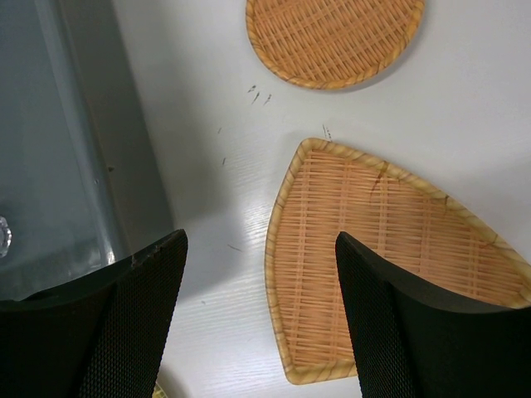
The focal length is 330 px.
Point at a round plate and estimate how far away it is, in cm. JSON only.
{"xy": [336, 36], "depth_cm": 33.3}
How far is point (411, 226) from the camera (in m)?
0.302
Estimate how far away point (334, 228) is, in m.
0.324
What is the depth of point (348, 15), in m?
0.329
